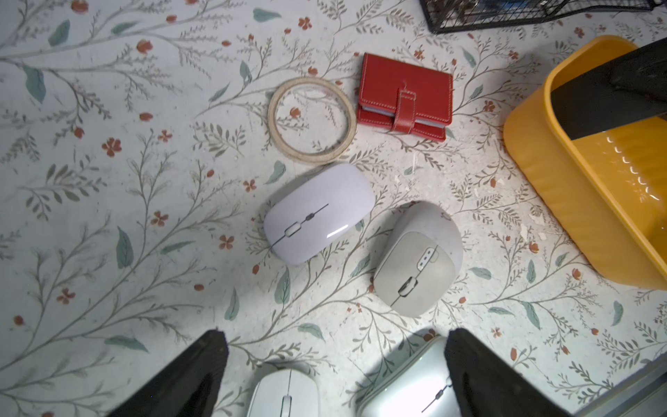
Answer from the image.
How far off is the white mouse @ (422,258) from whoever took this picture, in inches? Round it. -> ~8 inches
How long is the white mouse @ (422,258) in actual size, in inches? Round it. -> ~4 inches
What's the range from the camera to the yellow storage box, in inches? Round it. -> ~9 inches
How far is the white mouse @ (422,258) to the yellow storage box @ (584,186), in inches? Round it. -> ~7 inches
